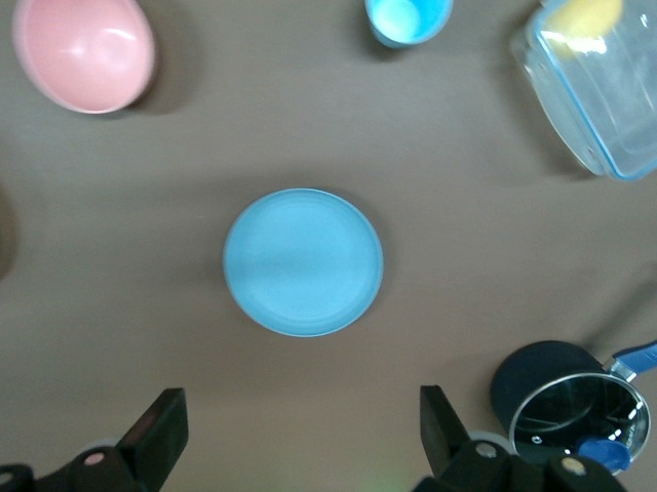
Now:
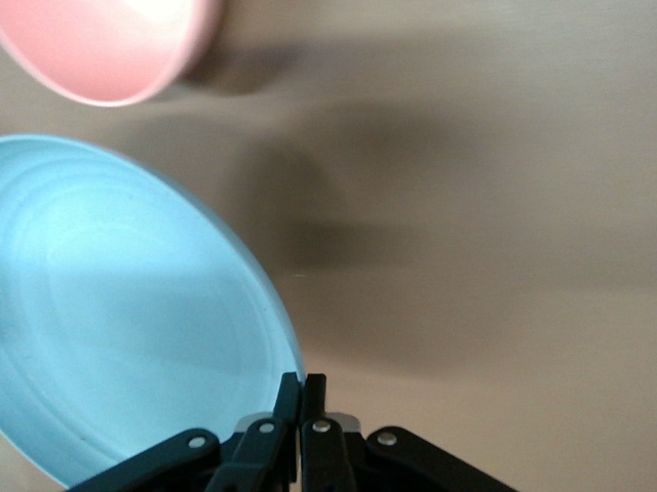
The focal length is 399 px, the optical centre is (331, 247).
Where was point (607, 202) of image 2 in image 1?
[344, 156]
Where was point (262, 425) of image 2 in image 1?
on the gripper
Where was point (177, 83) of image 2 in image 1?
[124, 109]
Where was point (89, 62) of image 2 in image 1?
[78, 94]
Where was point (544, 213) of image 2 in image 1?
[319, 165]
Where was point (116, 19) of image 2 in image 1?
[93, 76]
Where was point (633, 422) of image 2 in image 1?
[389, 279]
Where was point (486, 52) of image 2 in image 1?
[278, 91]
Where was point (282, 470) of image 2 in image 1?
on the gripper
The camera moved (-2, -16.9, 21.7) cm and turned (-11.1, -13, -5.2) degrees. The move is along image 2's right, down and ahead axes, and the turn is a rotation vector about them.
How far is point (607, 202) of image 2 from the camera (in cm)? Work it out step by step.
Match in image 1: (344, 156)
Lens distortion: small
Corrected for the turn = (344, 156) rotated by (11.1, 13, 5.2) degrees = (454, 70)
Disparity in x = 454 - 607 = -153 px
Pixels from centre = 454 - 331 = 123 px
Depth = (focal length * move right - pixels from centre * move ahead) / disparity = (399 * (-2) - 123 * 21.7) / (-153) = (-798 - 2669.1) / (-153) = -3467.1 / (-153) = 22.7 cm
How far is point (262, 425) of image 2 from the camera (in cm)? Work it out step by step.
Match in image 1: it moves with the camera, so can't triangulate
Depth ~ 11.7 cm
